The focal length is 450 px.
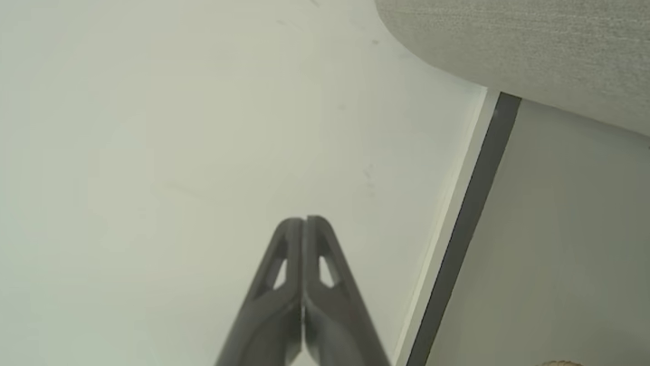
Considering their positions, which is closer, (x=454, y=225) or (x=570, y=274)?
(x=570, y=274)

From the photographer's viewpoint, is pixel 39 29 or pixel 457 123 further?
pixel 457 123

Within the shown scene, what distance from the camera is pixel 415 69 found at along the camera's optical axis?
62.3 centimetres

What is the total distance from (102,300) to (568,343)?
57.6cm

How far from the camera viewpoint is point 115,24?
0.502m

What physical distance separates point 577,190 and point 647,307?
0.152 m

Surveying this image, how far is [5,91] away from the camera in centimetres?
48.5

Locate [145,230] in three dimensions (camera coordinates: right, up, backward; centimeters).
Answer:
(-23.2, -6.1, -56.7)

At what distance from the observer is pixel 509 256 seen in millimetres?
597

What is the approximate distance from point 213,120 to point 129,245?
195mm

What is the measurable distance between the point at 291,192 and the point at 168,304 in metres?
0.231

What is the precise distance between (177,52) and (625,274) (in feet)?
1.789

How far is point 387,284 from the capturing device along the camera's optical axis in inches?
27.60

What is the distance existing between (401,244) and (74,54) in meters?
0.501

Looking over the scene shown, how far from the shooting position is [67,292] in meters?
0.557

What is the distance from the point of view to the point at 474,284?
0.641 meters

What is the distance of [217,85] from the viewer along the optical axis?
55.1 centimetres

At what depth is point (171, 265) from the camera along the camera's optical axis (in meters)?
0.589

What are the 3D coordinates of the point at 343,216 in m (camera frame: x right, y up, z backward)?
(0.026, -0.050, -0.647)

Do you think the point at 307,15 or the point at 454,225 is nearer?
the point at 307,15

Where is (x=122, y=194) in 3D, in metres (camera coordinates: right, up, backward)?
(-0.251, -0.014, -0.548)
